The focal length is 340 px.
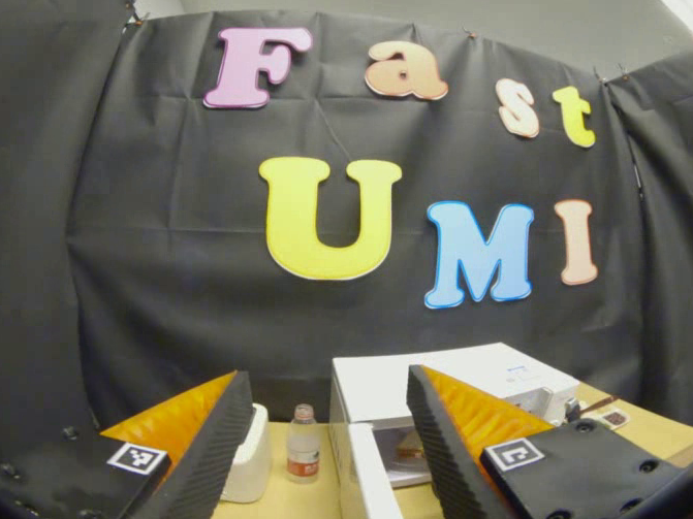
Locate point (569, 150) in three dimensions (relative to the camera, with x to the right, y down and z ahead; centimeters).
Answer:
(81.8, -41.6, 93.3)

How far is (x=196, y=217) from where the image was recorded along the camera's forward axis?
0.714 m

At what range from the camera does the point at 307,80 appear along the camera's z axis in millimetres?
776

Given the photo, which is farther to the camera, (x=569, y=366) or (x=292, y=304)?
(x=569, y=366)

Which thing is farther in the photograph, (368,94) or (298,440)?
(368,94)

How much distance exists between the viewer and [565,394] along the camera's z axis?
46.5 centimetres

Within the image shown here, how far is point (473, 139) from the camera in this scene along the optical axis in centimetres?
85.6

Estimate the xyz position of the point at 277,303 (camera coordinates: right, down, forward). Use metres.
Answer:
(-0.159, 0.119, 0.749)

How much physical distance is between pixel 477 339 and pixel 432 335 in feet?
0.494

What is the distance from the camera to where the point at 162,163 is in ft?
2.276

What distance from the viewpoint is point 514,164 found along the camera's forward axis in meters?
0.881

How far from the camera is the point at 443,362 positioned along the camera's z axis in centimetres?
64.6

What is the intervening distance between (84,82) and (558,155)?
58.86 inches

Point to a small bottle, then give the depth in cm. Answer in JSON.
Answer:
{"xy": [303, 444], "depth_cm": 51.0}

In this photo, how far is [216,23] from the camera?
2.351 ft

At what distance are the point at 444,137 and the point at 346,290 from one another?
54.8cm

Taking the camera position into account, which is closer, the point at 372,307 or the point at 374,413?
the point at 374,413

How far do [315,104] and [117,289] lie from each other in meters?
0.743
